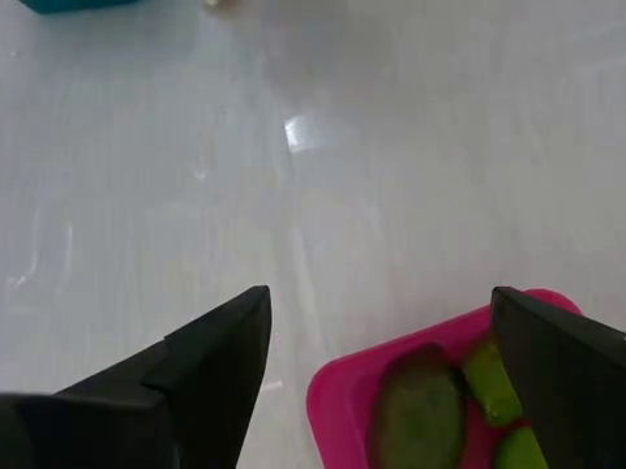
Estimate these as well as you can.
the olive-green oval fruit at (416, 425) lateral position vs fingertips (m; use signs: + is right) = 0.02
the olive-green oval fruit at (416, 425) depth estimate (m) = 0.19
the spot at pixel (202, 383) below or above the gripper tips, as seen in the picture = below
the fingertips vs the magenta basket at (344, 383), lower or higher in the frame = higher
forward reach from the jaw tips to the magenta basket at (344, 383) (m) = 0.06
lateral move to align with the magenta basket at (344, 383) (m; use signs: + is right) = -0.01
